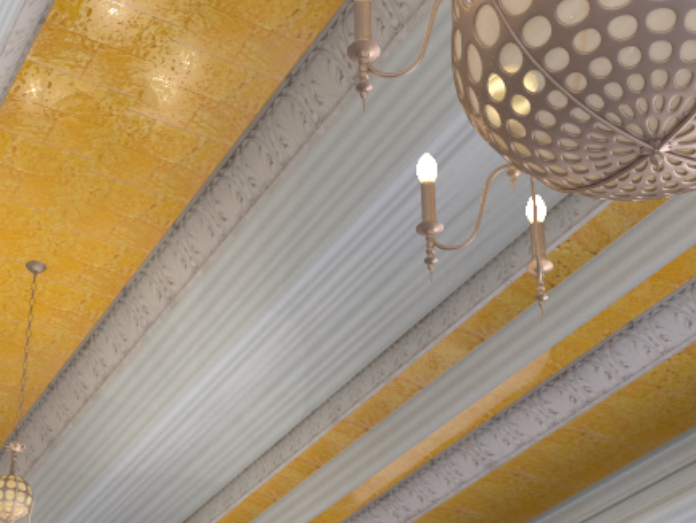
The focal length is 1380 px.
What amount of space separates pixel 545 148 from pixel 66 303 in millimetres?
4592

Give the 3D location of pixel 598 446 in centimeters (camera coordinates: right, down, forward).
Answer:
(101, 74, 547)

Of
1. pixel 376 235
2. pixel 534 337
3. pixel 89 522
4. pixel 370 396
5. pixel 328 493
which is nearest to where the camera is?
pixel 534 337

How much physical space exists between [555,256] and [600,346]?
1.23 feet

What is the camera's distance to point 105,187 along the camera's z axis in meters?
5.98

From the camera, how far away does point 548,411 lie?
5295 millimetres

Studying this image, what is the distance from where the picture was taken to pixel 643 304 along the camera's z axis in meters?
4.78

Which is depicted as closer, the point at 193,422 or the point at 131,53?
the point at 131,53

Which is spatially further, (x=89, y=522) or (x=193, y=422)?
(x=89, y=522)

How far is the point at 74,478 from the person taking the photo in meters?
7.49

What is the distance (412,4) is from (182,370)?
231 centimetres

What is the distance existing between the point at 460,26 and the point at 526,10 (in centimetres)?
16

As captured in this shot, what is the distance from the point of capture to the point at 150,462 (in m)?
7.10

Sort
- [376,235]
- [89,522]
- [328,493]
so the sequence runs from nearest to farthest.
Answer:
[376,235] → [328,493] → [89,522]

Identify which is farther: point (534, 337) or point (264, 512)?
point (264, 512)

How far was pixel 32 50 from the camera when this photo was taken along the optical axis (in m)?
5.30

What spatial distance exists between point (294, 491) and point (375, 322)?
1.19 meters

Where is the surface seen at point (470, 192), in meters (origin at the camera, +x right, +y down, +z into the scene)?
(0.45, -0.24, 5.14)

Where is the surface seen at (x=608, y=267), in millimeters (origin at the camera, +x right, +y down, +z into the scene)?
(896, 31, 4800)

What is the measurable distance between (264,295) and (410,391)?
74 cm

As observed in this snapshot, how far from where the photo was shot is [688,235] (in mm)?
4482

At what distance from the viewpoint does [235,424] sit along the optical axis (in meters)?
6.63

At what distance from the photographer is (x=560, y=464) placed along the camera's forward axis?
5606 millimetres
